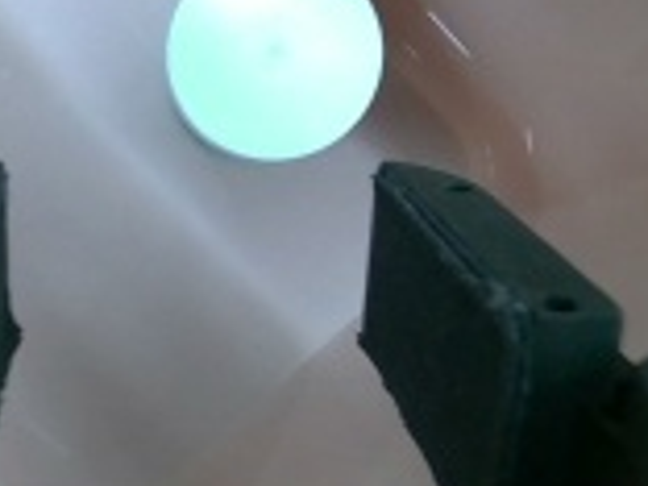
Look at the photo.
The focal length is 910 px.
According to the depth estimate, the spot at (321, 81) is 0.169 meters from the camera.
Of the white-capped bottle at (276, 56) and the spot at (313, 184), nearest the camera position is the white-capped bottle at (276, 56).
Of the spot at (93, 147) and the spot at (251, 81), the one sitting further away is the spot at (93, 147).
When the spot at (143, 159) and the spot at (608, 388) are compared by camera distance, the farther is the spot at (143, 159).
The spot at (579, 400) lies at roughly 0.079 meters from the camera.
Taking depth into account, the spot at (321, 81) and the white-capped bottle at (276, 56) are 0.010 meters apart.
